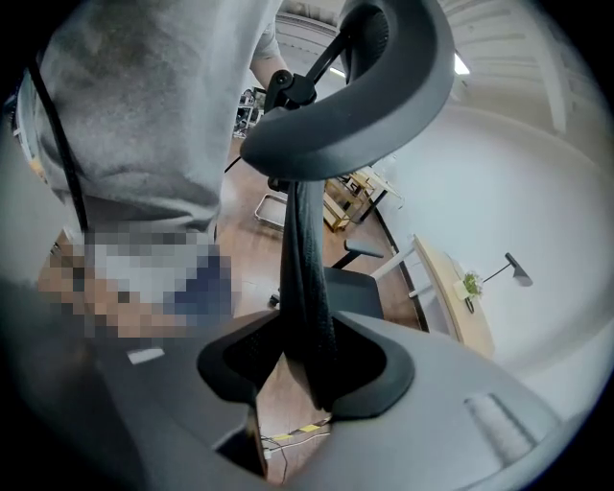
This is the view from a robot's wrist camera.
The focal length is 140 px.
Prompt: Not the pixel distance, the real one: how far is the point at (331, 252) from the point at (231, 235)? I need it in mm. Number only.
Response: 992

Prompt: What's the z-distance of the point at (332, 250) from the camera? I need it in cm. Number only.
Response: 154.7

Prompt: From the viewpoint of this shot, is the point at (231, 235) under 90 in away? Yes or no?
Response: Yes.

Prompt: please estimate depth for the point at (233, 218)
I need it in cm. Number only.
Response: 131.5

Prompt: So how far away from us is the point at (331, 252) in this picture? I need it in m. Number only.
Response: 1.519

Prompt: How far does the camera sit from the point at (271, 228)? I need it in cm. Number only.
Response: 141.8

